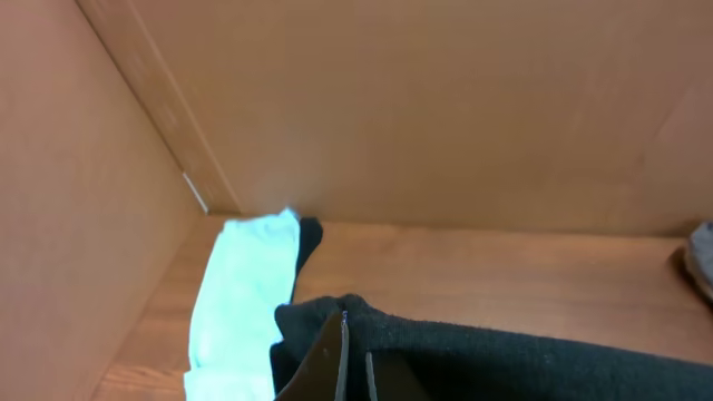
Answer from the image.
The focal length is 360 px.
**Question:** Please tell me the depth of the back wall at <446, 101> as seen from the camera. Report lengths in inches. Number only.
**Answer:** 22.9

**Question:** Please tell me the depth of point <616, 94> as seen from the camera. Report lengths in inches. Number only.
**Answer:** 21.1

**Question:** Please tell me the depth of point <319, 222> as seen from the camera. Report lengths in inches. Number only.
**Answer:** 33.8

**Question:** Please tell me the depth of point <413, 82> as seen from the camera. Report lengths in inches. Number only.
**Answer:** 22.2

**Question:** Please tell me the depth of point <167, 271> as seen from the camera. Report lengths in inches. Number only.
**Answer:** 31.4

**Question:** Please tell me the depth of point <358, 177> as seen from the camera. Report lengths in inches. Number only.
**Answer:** 29.1

